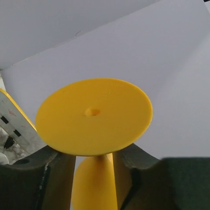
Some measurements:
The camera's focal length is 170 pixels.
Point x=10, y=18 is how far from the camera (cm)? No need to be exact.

about 53 centimetres

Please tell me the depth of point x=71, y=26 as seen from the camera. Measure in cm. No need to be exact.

about 69 centimetres

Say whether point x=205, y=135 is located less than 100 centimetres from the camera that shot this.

yes

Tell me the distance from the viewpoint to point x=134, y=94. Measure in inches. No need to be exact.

about 4 inches

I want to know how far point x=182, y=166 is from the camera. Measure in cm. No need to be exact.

about 3 centimetres

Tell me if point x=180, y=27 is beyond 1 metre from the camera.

no

